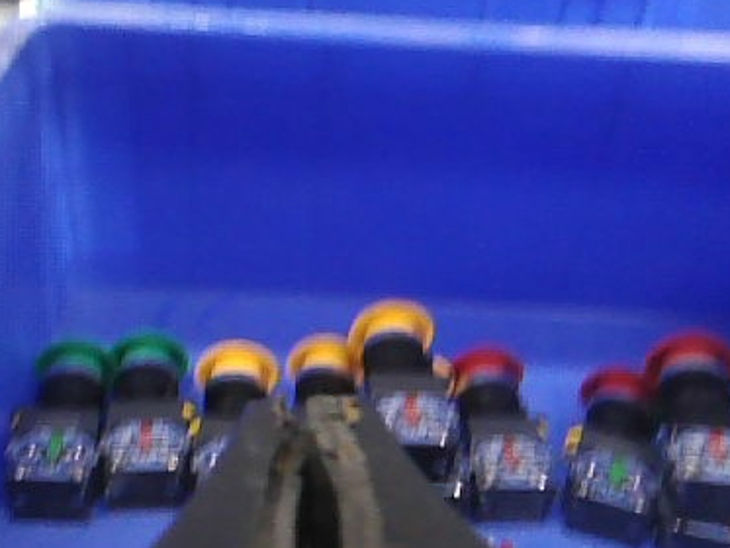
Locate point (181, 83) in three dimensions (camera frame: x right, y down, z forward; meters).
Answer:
(-0.088, -0.091, 0.455)

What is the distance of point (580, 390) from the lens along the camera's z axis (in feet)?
1.55

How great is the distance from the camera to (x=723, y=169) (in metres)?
0.49

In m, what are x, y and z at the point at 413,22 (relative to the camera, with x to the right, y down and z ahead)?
(0.038, -0.195, 0.749)

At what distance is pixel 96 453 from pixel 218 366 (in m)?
0.07

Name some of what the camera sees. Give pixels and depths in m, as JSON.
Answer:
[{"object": "yellow button", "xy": [239, 368], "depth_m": 0.439}]

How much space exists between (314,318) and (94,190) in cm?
13.4

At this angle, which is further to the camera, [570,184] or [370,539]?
[570,184]

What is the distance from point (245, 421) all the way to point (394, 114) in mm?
374

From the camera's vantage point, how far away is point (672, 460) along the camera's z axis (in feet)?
1.33

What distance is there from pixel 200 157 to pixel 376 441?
0.39 m

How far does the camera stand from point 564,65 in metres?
0.46

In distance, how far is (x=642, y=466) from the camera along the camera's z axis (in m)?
0.42

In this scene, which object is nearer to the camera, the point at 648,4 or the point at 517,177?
the point at 517,177

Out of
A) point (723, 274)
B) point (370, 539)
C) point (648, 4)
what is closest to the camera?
point (370, 539)

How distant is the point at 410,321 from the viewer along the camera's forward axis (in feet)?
1.46

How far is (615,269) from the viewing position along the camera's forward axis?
1.727ft

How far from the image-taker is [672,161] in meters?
0.49
